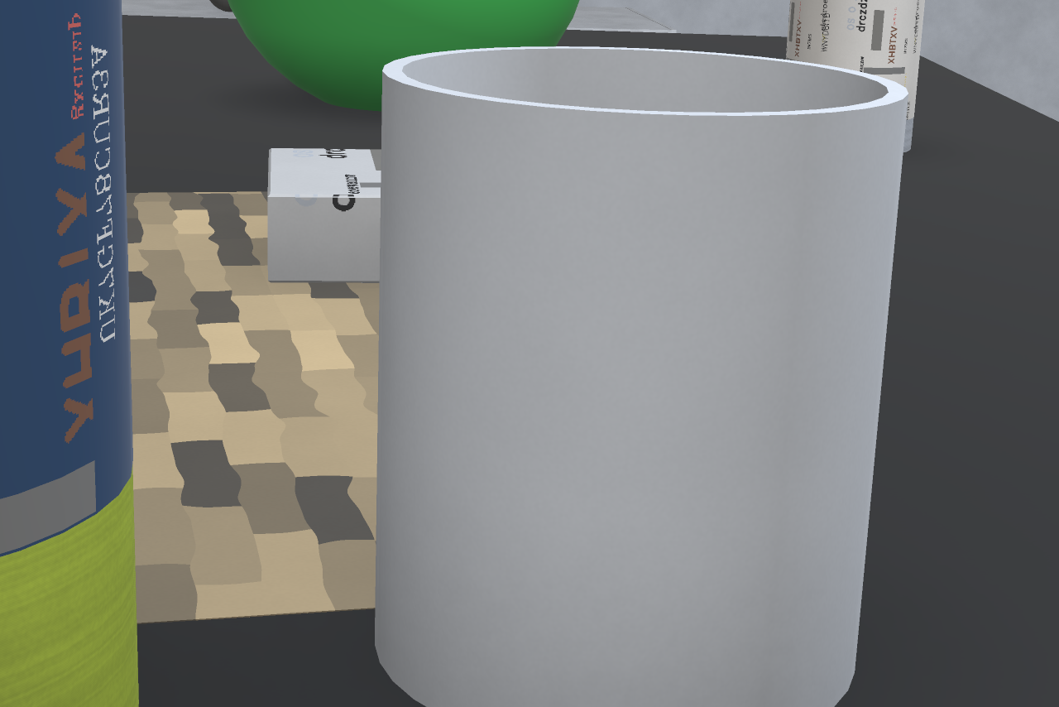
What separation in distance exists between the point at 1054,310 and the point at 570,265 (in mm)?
334

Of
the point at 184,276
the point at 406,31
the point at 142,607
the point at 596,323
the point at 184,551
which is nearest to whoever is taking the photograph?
the point at 596,323

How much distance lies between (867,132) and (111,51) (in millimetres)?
106

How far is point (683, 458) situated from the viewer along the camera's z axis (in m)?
0.256

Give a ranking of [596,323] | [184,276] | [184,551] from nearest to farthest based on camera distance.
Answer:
1. [596,323]
2. [184,551]
3. [184,276]

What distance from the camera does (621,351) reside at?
0.252 m

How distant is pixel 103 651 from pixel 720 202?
0.107 meters

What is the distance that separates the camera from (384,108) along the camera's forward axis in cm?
27.5

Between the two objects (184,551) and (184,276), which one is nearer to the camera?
(184,551)

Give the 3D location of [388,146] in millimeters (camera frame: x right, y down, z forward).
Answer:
(-21, -31, 272)

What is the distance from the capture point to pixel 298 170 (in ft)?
1.887

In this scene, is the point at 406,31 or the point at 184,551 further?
the point at 406,31

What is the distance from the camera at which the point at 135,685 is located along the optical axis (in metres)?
0.270

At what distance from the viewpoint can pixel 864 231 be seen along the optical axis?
26.3 centimetres

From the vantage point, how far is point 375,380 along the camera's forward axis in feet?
1.475

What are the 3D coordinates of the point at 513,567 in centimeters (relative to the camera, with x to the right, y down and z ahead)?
(-0.2, 3.1, 26.5)

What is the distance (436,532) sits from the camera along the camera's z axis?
273 millimetres

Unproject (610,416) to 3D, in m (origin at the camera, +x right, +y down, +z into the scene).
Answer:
(0.011, 0.009, 0.255)

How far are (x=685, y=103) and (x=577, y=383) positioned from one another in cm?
8.4

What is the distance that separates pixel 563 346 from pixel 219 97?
696 millimetres

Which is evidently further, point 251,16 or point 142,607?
point 251,16

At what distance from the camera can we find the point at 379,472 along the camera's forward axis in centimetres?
29.1

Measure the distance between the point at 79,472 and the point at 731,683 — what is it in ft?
0.329
